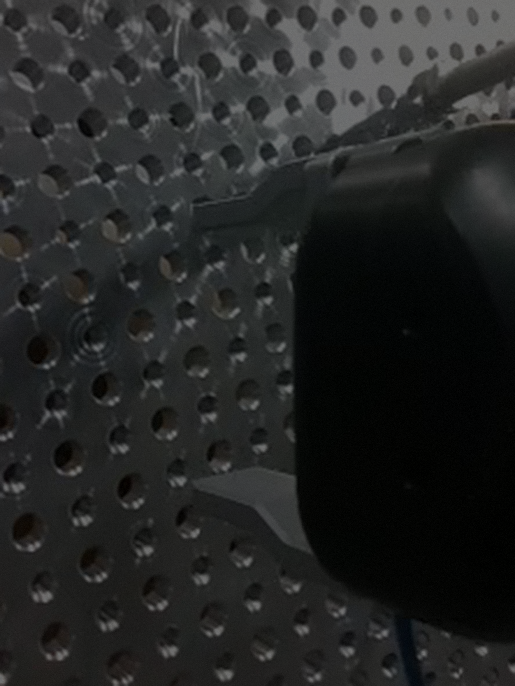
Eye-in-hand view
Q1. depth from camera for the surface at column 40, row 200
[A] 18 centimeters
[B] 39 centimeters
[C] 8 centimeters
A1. A

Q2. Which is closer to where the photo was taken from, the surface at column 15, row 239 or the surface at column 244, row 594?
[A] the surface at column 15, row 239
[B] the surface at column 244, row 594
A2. A

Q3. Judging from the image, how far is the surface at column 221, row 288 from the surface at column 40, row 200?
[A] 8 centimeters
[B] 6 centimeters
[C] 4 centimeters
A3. B

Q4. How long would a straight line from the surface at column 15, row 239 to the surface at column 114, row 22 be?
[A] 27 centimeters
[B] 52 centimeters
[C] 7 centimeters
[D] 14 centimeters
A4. C

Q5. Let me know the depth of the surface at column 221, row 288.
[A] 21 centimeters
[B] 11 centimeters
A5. A

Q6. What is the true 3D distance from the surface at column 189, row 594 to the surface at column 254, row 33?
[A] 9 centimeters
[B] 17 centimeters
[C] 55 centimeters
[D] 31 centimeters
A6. B

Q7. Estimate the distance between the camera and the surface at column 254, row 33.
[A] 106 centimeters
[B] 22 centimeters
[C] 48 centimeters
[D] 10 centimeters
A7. B

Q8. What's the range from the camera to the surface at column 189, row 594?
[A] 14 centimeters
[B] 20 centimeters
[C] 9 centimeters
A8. B

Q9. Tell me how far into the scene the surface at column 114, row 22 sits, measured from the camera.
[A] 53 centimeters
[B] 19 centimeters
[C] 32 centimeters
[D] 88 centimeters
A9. B

